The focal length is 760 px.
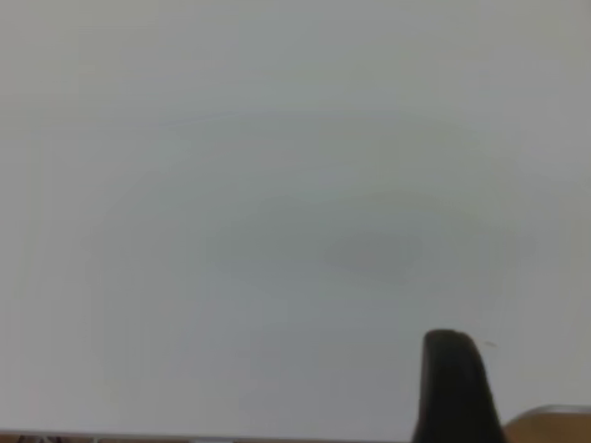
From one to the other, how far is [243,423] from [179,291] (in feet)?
0.303

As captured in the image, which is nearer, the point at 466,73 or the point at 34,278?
the point at 34,278

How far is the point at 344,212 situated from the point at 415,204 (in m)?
0.047

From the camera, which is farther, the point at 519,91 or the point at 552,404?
the point at 519,91

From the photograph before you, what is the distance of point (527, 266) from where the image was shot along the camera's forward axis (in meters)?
0.478

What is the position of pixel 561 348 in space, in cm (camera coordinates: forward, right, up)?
(45.5, 15.9, -7.6)

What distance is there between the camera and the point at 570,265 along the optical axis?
1.567 feet

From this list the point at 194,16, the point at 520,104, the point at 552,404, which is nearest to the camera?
the point at 552,404

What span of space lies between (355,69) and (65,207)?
222mm

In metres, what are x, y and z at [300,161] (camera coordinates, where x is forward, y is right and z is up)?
(0.519, 0.003, 0.041)

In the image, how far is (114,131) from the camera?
1.756ft

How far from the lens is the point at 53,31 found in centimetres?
57.5

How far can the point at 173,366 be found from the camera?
0.462 m

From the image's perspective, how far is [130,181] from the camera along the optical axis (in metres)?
0.518

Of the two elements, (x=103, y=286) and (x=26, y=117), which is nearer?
(x=103, y=286)

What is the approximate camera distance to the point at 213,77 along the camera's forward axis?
0.552m

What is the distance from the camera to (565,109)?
52.8cm

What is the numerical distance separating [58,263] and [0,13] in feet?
0.707

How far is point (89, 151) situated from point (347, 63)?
192 millimetres

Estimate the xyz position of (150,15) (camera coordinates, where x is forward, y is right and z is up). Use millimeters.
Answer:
(578, -108, 155)

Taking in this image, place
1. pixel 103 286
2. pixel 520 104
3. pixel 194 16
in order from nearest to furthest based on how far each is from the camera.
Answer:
pixel 103 286 < pixel 520 104 < pixel 194 16

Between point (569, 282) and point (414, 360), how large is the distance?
0.391 metres

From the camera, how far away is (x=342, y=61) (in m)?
0.553
